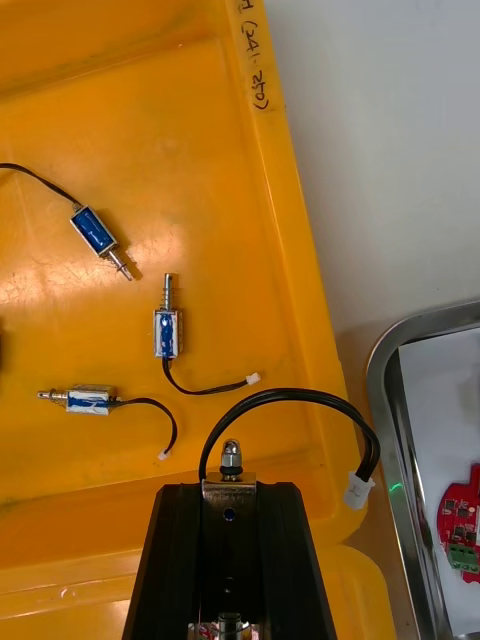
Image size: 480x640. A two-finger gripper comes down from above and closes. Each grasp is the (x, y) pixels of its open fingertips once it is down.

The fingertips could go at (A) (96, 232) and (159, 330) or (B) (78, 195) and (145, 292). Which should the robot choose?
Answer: B

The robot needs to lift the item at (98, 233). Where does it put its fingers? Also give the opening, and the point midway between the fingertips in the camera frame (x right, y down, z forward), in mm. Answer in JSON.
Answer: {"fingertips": [[88, 263], [133, 227]], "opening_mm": 38, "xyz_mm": [-77, -41, 252]}

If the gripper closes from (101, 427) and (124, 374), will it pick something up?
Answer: Yes

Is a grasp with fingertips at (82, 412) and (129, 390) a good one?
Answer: No

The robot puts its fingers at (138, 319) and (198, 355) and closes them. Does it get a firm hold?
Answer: Yes

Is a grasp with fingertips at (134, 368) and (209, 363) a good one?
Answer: Yes

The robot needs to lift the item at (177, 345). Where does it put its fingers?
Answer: [[140, 338], [200, 333]]

